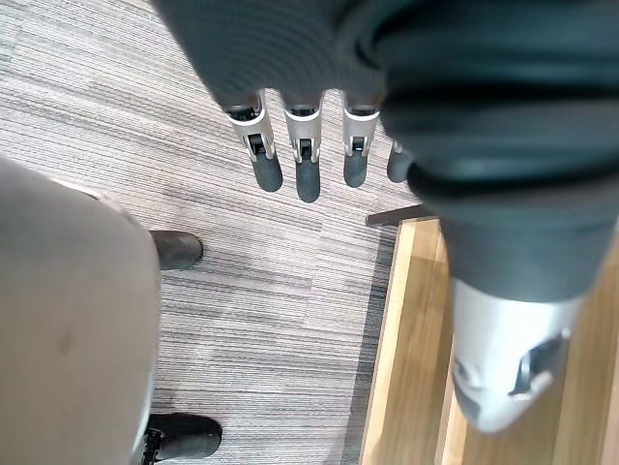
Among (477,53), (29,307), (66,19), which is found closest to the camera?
(477,53)

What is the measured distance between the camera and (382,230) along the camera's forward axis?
65.4 centimetres

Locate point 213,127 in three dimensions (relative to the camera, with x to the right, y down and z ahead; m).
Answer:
(-0.189, -0.203, 0.528)

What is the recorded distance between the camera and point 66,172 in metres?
0.449

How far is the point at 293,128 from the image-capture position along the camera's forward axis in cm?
13.9

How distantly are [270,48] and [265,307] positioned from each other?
52.8 cm

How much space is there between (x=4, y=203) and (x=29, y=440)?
82mm

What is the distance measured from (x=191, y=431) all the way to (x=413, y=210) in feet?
1.712

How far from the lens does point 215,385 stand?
52.6 centimetres

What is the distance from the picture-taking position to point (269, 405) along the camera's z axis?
1.838ft

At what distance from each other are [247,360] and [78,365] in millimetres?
465

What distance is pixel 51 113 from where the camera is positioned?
443 mm

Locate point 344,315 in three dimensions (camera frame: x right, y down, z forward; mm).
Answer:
(56, 159, 619)

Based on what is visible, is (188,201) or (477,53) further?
(188,201)

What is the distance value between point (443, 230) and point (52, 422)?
0.146m

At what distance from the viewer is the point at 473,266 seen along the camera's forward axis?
0.069 m

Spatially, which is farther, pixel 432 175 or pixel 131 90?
pixel 131 90

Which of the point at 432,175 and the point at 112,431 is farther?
the point at 112,431

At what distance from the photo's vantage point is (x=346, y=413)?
0.617m

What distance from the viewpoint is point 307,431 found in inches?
23.06

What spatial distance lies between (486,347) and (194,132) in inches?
21.84

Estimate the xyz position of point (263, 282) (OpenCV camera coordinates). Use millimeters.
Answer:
(-105, 80, 558)

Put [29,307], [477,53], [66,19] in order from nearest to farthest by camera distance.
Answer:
[477,53], [29,307], [66,19]
